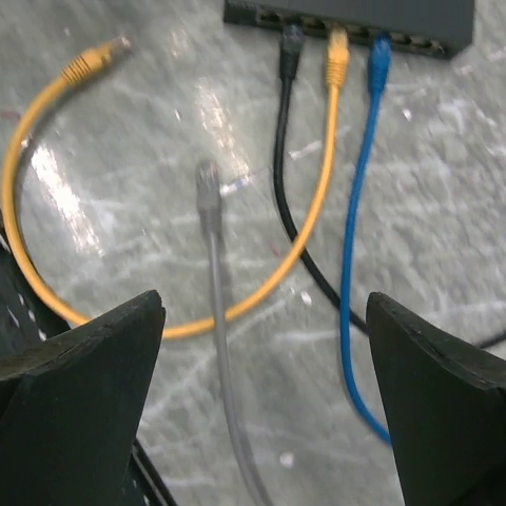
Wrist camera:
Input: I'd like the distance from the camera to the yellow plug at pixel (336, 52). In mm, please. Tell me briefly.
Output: Maybe 255 mm.
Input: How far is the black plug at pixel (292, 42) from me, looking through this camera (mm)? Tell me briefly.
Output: It's about 249 mm away.
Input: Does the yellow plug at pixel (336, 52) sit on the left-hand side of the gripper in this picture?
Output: no
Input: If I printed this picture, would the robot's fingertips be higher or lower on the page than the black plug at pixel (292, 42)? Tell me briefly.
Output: In the picture, the robot's fingertips appear lower than the black plug at pixel (292, 42).
